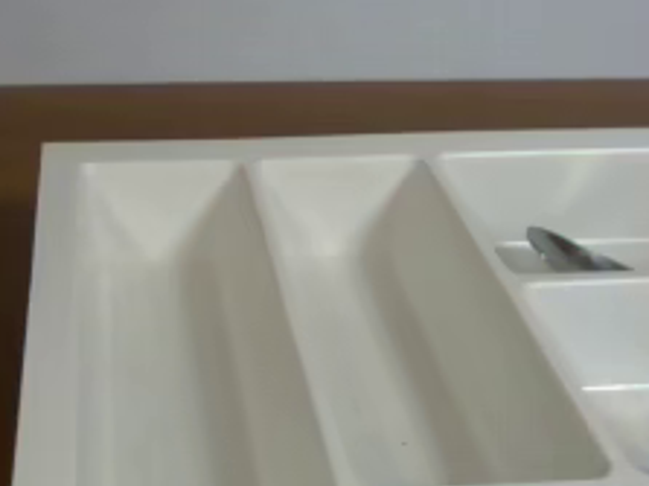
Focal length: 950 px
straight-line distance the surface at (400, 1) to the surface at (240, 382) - 33.2cm
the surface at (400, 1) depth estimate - 61.6cm
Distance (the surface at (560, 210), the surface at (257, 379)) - 17.5cm
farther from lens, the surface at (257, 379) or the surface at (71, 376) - The surface at (257, 379)
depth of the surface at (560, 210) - 45.7cm
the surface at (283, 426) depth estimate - 33.7cm
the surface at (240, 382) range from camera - 36.8cm
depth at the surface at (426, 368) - 38.2cm
